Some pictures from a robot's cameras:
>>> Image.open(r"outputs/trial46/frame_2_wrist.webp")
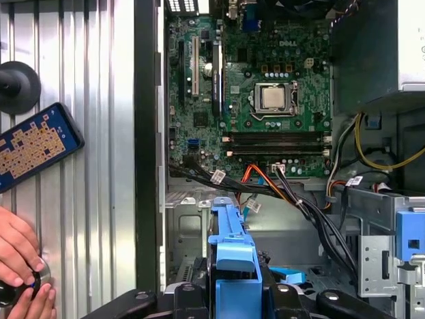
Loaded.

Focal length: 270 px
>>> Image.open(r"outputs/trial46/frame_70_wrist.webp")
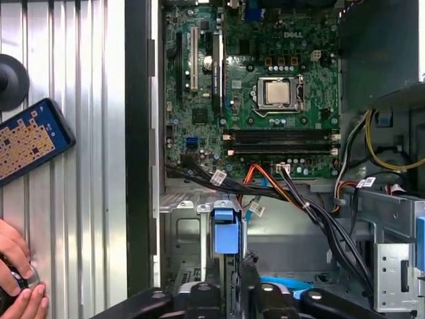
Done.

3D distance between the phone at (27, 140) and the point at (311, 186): 41.6 centimeters
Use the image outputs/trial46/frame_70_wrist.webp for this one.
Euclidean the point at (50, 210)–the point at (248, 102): 33.2 centimeters
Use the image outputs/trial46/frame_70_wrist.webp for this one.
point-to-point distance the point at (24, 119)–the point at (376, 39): 47.2 centimeters
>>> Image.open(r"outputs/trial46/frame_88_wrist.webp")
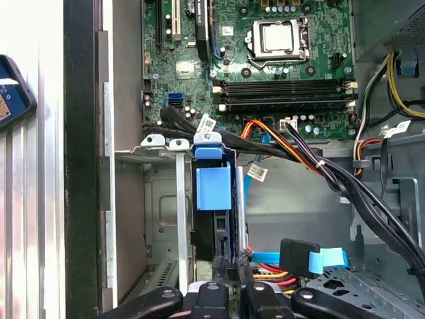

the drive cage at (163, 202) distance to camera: 31.9 centimeters
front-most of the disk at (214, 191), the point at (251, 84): the disk at (214, 191)
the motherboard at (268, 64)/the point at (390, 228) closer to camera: the point at (390, 228)
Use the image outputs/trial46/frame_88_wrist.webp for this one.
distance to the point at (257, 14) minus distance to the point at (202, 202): 15.2 centimeters
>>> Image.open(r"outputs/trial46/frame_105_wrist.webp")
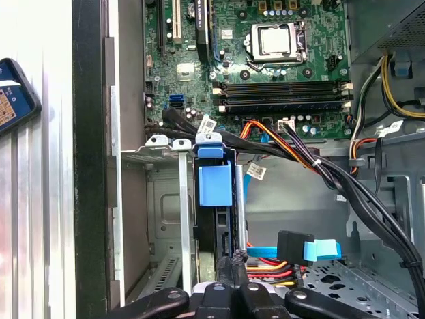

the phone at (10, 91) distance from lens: 32.9 centimeters
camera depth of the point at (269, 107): 29.5 centimeters
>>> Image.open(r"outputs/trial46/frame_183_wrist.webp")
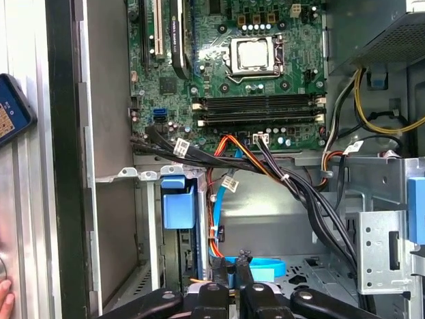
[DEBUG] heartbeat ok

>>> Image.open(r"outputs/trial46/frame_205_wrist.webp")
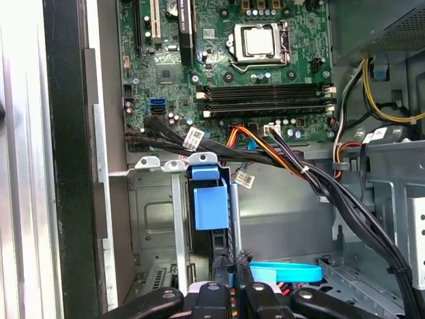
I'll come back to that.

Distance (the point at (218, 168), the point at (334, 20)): 27.4 centimeters
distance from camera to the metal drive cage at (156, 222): 31.5 centimeters
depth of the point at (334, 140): 32.1 centimeters
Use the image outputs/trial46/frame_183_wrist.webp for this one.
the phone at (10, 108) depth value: 35.6 centimeters
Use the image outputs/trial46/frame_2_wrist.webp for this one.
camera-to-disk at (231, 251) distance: 12.6 centimeters
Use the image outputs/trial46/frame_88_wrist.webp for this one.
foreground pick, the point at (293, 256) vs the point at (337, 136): the point at (293, 256)
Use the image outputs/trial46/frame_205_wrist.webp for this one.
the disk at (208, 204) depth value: 16.7 centimeters
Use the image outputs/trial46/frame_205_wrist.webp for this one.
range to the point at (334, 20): 32.7 centimeters
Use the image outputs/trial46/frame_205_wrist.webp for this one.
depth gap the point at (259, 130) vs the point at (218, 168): 13.2 centimeters
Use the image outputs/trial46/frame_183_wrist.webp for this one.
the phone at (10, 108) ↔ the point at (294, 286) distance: 41.9 centimeters
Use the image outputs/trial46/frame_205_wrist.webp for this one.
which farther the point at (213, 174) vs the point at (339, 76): the point at (339, 76)
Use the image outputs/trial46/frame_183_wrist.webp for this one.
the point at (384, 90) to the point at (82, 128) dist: 35.2 centimeters
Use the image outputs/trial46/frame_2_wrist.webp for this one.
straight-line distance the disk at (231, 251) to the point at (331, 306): 4.6 centimeters
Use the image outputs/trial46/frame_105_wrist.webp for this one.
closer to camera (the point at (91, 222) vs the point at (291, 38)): the point at (91, 222)
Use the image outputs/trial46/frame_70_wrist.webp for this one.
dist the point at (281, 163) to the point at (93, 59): 31.1 centimeters
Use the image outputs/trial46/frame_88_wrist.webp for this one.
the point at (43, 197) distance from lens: 32.6 centimeters
